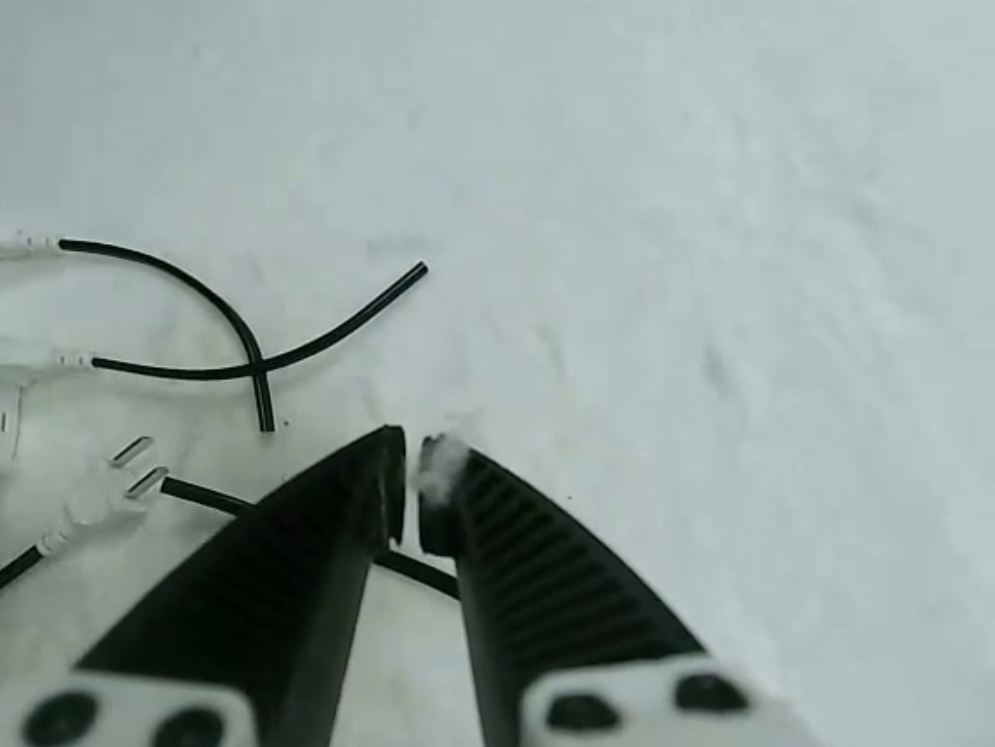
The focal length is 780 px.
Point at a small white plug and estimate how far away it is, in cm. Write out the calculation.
Position in the image: (118, 491)
Opposite edges: (38, 549), (160, 461)
Size in pixels = √((160 - 38)² + (549 - 461)²) = 150 px
True size ≈ 5.1 cm
Distance = focal length · true size / size in pixels = 780 · 5.1 / 150 = 26.5 cm
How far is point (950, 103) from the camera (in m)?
0.214
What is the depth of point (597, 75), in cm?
24.8
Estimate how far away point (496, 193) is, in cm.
24.9
